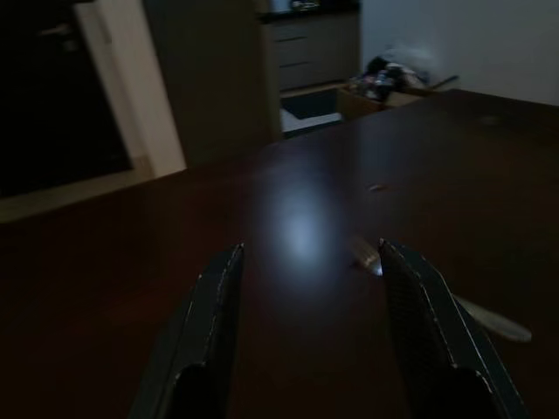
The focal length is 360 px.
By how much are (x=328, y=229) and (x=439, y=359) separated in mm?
333

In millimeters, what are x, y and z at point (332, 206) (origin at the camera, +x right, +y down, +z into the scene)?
(62, -4, 447)

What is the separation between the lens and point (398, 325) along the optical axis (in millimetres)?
93

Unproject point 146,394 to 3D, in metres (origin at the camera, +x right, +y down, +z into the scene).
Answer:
(-0.025, 0.034, 0.065)

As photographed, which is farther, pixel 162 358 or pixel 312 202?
pixel 312 202

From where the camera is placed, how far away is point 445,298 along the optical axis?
0.263ft

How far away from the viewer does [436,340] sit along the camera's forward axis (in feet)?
0.236

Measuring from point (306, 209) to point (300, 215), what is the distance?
0.046 feet

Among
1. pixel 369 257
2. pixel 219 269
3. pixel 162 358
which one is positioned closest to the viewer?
pixel 162 358

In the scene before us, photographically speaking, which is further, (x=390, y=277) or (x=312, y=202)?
(x=312, y=202)

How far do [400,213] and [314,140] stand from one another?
11.42 inches

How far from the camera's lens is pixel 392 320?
101mm

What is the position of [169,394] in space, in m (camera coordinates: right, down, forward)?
(-0.020, 0.033, 0.064)

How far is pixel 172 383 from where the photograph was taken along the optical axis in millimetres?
65

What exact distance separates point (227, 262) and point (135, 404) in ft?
0.131

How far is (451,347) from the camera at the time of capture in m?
0.069

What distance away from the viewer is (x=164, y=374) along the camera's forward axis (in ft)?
0.219

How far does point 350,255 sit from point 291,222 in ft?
0.295

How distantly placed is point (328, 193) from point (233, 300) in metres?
0.396

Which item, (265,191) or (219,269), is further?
(265,191)

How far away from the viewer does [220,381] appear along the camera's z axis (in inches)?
2.94

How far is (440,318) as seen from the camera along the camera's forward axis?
0.075m

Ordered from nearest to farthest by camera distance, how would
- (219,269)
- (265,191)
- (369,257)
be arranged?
(219,269) < (369,257) < (265,191)
